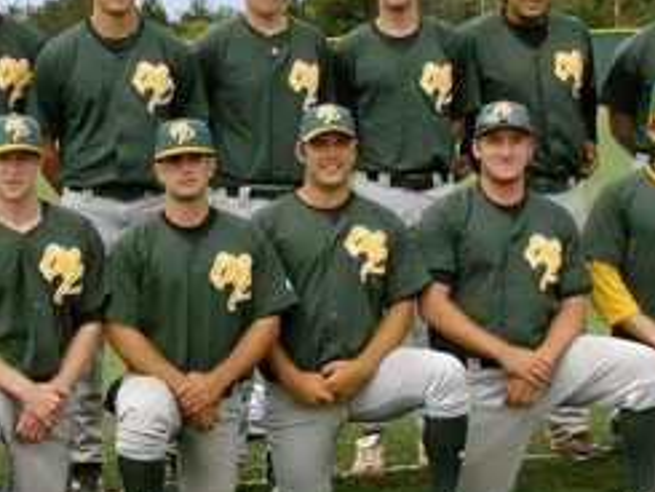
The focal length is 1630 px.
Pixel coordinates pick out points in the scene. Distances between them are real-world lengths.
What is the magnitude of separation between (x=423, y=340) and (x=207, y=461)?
1.50 m

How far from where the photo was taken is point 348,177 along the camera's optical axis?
6.03 meters

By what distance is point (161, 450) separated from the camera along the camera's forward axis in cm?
553

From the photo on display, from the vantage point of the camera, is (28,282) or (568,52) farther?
(568,52)

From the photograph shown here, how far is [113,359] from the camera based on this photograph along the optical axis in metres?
10.1

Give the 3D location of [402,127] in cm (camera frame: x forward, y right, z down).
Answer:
(690, 31, -49)

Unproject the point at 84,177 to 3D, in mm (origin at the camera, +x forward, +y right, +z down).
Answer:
(6496, -973, -275)

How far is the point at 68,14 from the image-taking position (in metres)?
42.0

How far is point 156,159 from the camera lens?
19.0 ft

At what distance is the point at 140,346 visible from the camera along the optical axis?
223 inches

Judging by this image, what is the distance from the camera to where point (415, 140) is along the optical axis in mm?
6905

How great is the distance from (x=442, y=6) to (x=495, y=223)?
50.6 m

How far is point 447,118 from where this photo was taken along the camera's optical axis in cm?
704

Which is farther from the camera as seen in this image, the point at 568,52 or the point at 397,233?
the point at 568,52

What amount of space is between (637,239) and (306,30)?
160cm

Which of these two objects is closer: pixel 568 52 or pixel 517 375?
pixel 517 375

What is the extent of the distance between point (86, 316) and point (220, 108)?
145 centimetres

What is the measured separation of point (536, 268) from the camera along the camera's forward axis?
242 inches

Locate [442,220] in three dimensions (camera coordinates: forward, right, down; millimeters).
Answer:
(6131, 418, -93)

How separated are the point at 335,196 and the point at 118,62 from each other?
1090 millimetres

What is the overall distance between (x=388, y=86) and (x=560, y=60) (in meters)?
0.79
